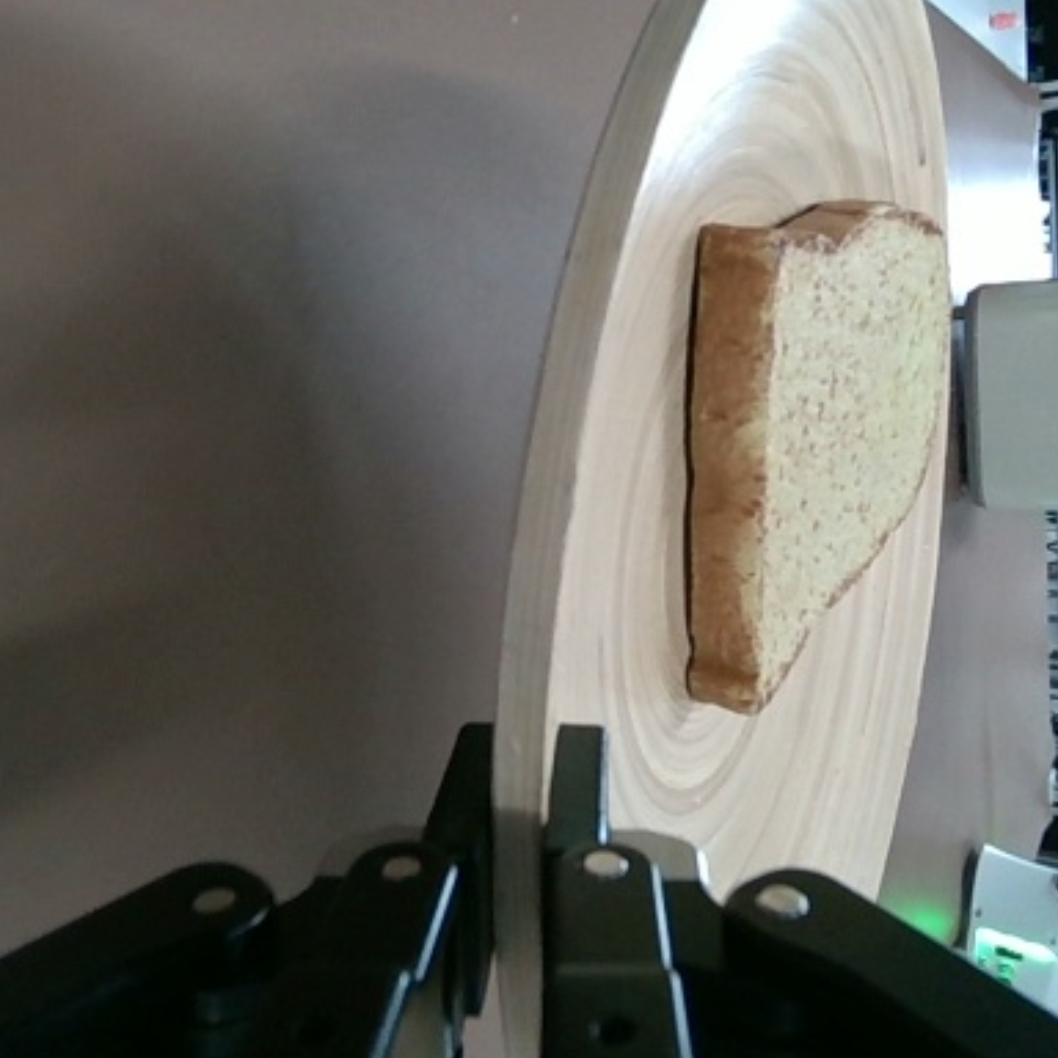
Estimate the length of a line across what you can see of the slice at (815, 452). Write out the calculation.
Real span ≈ 10.8 cm
Endpoints: (813, 627), (820, 203)
Span in the image = sqrt((820 - 813)^2 + (627 - 203)^2) = 424 px
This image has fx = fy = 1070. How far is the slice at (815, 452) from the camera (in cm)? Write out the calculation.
Distance from the camera = focal length * real span / span in the image = 1070 * 10.8 / 424 = 27.3 cm
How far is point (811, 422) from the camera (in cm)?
25.6
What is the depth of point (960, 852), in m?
1.165
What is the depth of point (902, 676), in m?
0.358
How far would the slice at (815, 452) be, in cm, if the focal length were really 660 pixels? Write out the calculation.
Distance from the camera = focal length * real span / span in the image = 660 * 10.8 / 424 = 16.8 cm
